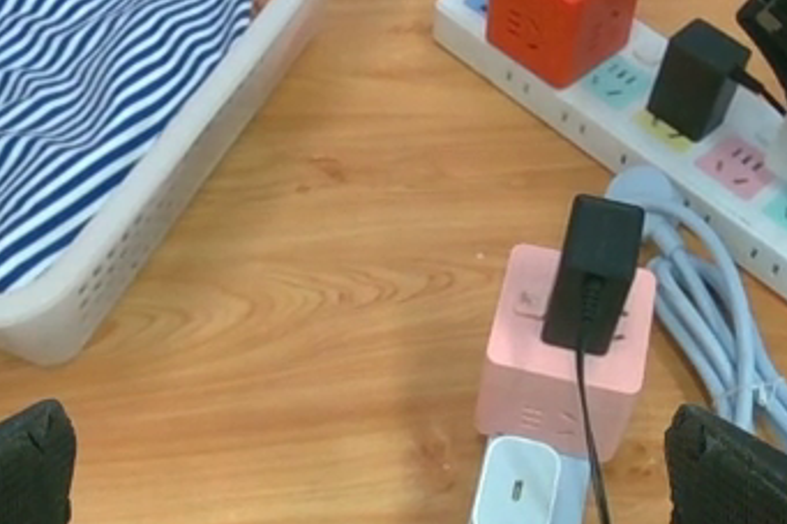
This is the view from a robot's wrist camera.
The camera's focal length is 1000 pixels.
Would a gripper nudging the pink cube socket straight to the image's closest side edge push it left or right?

right

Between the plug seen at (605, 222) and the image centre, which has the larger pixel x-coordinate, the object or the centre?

the object

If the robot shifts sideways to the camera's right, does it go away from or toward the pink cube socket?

toward

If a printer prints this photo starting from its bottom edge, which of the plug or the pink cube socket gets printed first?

the pink cube socket

